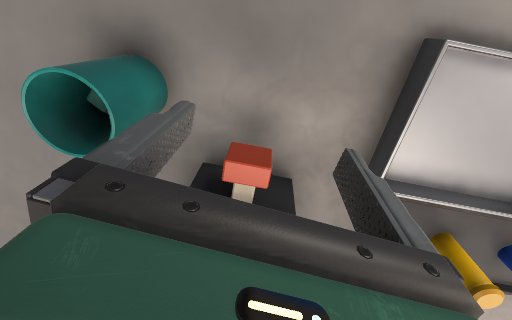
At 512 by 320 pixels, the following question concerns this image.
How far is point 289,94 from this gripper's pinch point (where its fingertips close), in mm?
96

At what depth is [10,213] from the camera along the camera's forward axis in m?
0.364

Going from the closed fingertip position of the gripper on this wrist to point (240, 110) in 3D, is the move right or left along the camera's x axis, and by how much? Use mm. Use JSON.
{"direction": "left", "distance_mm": 25}

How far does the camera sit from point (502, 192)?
289mm

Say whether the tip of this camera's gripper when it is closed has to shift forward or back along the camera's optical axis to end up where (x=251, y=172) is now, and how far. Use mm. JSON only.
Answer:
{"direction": "forward", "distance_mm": 22}

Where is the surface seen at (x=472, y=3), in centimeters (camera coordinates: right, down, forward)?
(18.5, -13.3, 21.5)

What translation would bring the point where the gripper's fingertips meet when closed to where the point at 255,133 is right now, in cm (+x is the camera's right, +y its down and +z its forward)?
(-0.9, -1.5, 9.7)

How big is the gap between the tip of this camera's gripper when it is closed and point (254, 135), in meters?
0.100

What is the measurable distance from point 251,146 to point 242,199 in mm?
50

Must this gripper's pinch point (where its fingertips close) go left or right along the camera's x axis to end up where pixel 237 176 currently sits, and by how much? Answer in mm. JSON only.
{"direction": "left", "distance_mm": 24}

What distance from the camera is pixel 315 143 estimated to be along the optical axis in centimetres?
28.3

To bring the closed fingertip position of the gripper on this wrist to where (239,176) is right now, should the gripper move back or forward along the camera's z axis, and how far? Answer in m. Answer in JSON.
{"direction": "forward", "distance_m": 0.025}

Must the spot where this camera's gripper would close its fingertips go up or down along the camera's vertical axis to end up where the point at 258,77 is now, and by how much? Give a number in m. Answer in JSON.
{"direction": "up", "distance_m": 0.069}

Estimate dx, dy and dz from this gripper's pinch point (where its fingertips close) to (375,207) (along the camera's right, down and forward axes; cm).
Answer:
(5.1, 3.8, -6.0)

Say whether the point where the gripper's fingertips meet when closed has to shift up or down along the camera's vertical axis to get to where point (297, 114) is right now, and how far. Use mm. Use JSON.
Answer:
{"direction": "up", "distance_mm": 34}

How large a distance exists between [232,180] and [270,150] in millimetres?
48

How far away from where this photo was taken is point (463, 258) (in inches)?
11.08

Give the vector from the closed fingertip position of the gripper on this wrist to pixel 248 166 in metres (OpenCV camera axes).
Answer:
(-0.014, 0.020, 0.020)

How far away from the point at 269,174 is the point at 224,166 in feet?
0.123

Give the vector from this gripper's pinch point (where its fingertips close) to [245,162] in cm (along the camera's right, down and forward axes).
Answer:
(-1.7, 1.6, 2.1)
